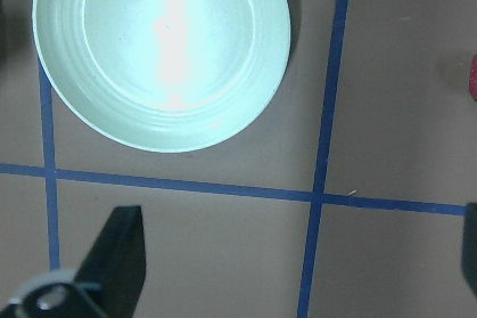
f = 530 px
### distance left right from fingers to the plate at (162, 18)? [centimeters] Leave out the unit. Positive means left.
10

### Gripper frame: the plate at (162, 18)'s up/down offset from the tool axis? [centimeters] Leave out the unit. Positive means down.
-4

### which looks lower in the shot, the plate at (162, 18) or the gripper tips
the gripper tips

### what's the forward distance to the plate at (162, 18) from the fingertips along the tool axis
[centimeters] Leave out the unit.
27

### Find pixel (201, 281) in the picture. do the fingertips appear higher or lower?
higher

